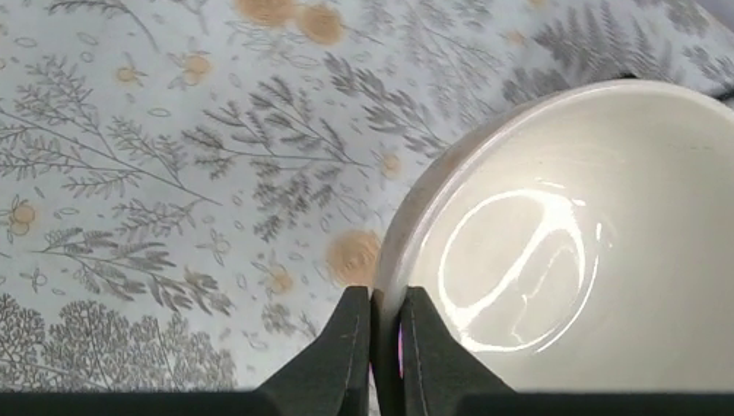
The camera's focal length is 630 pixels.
If you stretched a string from the point at column 368, row 136 straight to the point at column 518, row 47, how long would it be? Tell me briefly.
Around 5.9 inches.
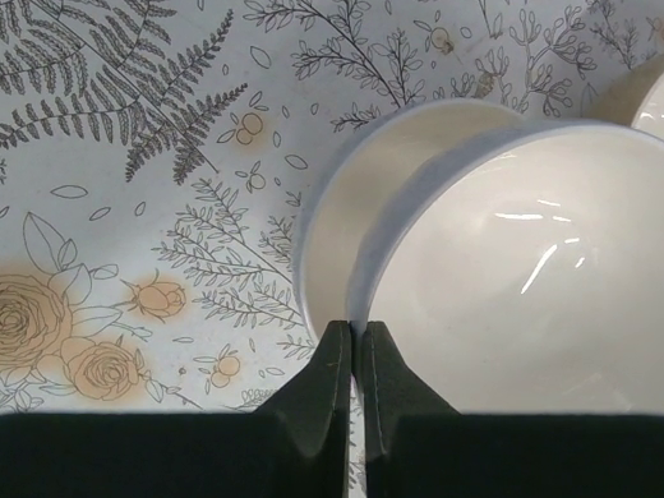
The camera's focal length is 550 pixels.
If you stretched a string from the point at column 73, row 225 straight to the point at column 456, row 60, how long would it be? Tell me briefly.
Around 7.1 inches.
